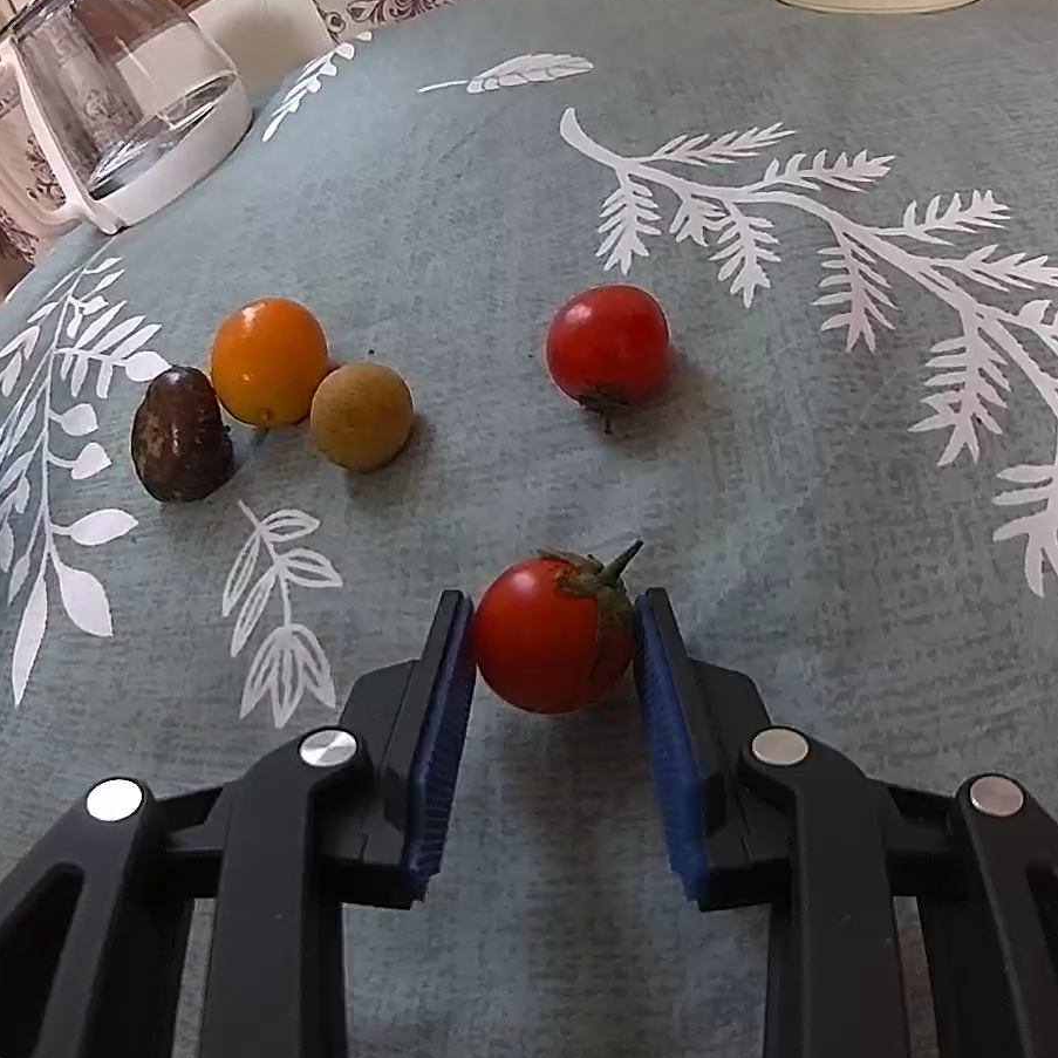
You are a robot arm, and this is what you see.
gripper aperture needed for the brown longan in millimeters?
28 millimetres
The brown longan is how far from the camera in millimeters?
176 millimetres
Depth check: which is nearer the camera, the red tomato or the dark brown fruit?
The red tomato
